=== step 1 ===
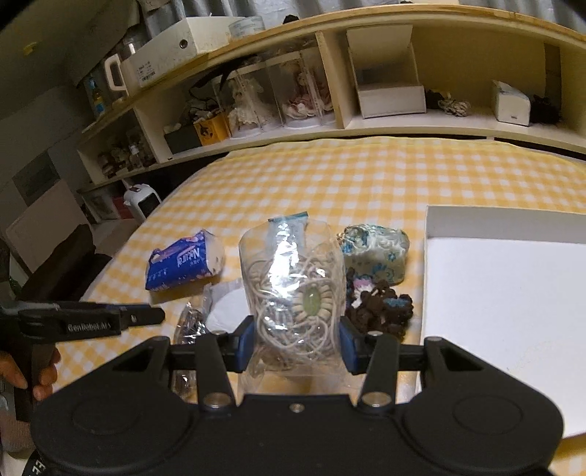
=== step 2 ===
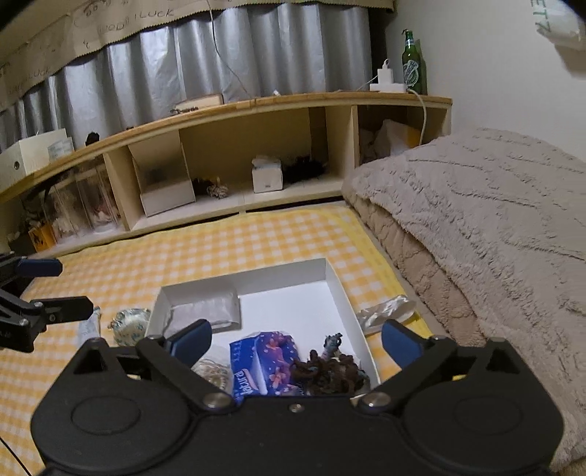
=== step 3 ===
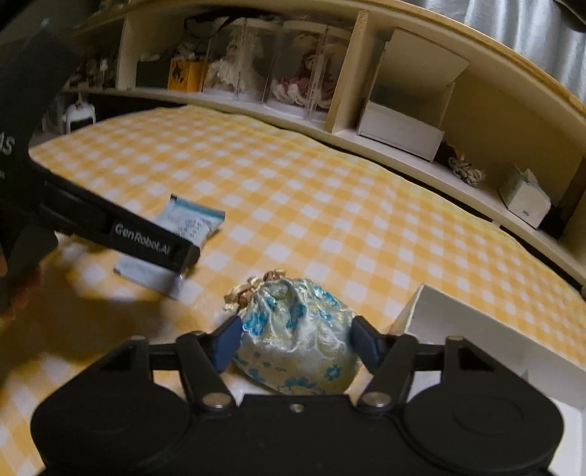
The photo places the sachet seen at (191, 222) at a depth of 23.3 centimeters.
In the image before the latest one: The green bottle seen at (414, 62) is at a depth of 71.1 centimeters.
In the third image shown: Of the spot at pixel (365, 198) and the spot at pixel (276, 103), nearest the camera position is the spot at pixel (365, 198).
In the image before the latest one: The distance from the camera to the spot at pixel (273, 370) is 30.3 centimeters.
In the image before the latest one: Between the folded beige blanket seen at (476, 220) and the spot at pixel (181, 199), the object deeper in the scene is the spot at pixel (181, 199).
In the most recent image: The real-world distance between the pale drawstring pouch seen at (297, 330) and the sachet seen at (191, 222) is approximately 15.9 centimeters.
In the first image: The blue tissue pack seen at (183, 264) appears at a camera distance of 35.8 centimeters.
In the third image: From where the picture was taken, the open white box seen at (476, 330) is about 18.1 centimeters away.
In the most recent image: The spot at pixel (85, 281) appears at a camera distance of 17.5 centimeters.
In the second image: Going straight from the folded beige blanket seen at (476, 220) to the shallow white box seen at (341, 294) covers 24.9 centimeters.
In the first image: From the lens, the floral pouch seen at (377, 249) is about 30.1 centimeters away.
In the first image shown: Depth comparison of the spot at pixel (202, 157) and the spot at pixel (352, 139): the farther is the spot at pixel (202, 157).
